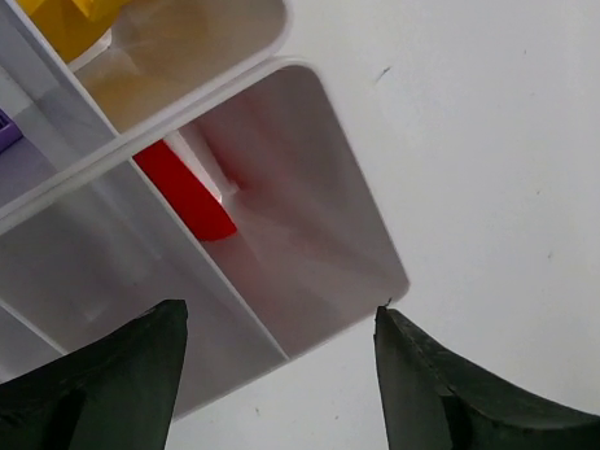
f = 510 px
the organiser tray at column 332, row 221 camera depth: 18.1cm.
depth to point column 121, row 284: 25.3cm.
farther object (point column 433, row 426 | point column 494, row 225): Point column 494, row 225.
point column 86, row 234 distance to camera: 23.7cm.
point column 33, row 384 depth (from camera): 8.3cm.
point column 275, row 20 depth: 12.4cm.
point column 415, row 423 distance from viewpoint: 9.5cm.
